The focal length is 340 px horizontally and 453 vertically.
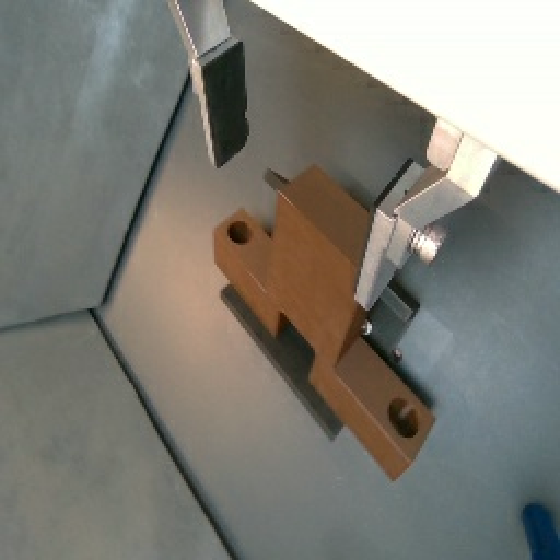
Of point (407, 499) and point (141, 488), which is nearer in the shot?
point (407, 499)

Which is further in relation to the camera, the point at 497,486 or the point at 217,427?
the point at 217,427

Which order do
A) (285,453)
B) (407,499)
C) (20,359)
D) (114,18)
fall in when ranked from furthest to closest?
(20,359) → (114,18) → (285,453) → (407,499)

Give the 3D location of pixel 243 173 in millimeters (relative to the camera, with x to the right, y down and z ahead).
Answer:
(-27, -71, 308)

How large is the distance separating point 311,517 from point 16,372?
332mm

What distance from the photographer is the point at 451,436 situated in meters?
0.228

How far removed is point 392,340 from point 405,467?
2.52 inches

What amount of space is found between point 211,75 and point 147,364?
0.935 feet

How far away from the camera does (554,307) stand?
0.202m

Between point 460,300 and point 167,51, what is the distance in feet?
0.984

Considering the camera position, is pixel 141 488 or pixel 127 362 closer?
pixel 141 488

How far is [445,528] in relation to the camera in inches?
9.02

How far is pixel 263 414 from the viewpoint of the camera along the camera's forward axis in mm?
297

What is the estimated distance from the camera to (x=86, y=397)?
0.361 meters

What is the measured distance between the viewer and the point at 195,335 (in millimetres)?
333

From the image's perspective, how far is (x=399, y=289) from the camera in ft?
0.733

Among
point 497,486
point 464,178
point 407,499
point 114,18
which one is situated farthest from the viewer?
point 114,18

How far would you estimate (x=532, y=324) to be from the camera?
0.207m

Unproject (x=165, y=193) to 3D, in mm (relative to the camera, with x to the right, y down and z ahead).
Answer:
(-113, -67, 354)

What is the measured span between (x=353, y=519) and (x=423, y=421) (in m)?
0.094

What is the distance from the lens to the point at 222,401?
0.318m

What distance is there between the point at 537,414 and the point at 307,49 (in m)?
0.254

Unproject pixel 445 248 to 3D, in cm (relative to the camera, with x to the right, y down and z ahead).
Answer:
(11.6, -1.6, 23.0)
